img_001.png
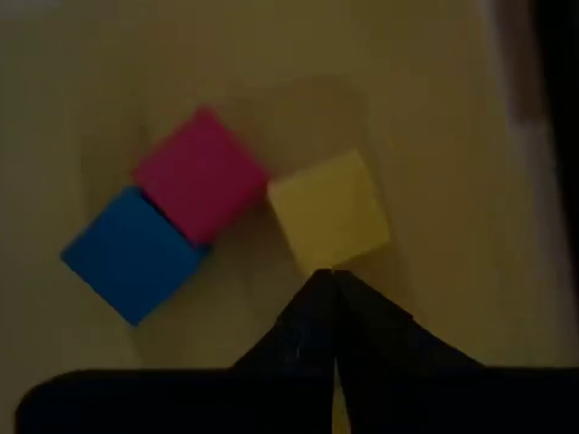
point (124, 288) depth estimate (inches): 4.6
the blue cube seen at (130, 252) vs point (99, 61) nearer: blue cube seen at (130, 252)
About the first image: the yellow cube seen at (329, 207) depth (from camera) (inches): 4.6
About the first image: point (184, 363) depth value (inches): 5.8
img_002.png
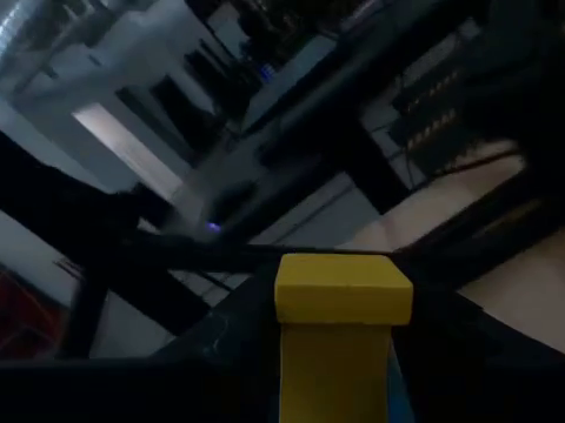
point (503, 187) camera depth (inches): 15.0
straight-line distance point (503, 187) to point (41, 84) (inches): 221.3
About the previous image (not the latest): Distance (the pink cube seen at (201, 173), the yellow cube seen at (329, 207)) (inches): 1.6
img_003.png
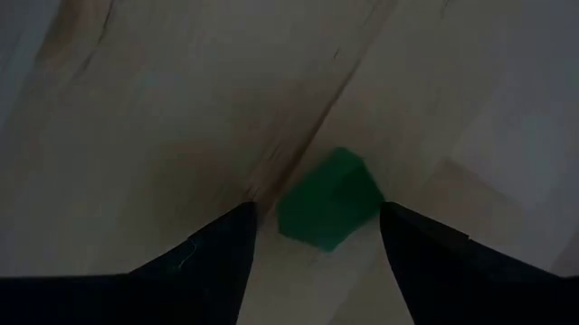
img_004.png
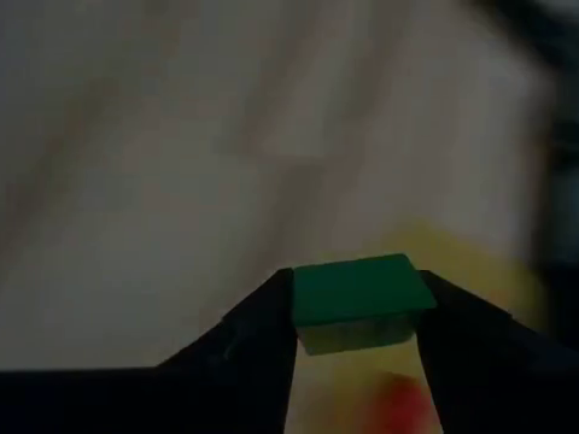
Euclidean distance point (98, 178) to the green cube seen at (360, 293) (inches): 7.5
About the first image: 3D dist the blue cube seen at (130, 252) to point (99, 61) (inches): 3.0
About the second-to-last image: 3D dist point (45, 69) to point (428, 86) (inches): 5.1
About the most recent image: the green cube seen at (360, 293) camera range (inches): 3.4
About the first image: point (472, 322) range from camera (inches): 6.0
